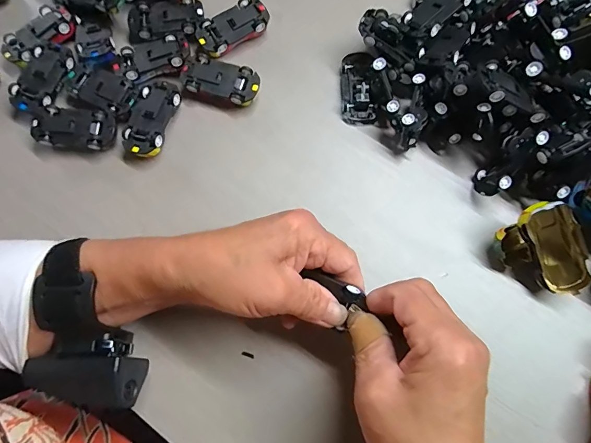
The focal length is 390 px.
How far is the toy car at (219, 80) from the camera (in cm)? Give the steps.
Edge pixels: (182, 68), (258, 91)
Actual span ≈ 6.6 cm
Span in the image = sqrt((258 - 182)^2 + (91 - 68)^2) = 79 px
Distance from the camera = focal length * actual span / span in the image = 390 * 6.6 / 79 = 32.6 cm
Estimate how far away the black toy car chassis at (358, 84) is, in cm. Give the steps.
Edge pixels: (355, 52), (359, 125)
Actual span ≈ 6.1 cm
Span in the image = sqrt((359 - 355)^2 + (125 - 52)^2) = 73 px
Distance from the camera = focal length * actual span / span in the image = 390 * 6.1 / 73 = 32.6 cm
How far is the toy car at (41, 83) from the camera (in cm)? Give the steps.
Edge pixels: (67, 47), (18, 110)
Actual span ≈ 6.7 cm
Span in the image = sqrt((67 - 18)^2 + (110 - 47)^2) = 80 px
Distance from the camera = focal length * actual span / span in the image = 390 * 6.7 / 80 = 32.7 cm
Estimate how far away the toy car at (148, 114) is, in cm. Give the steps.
Edge pixels: (166, 81), (134, 155)
Actual span ≈ 6.5 cm
Span in the image = sqrt((166 - 134)^2 + (155 - 81)^2) = 81 px
Distance from the camera = focal length * actual span / span in the image = 390 * 6.5 / 81 = 31.3 cm
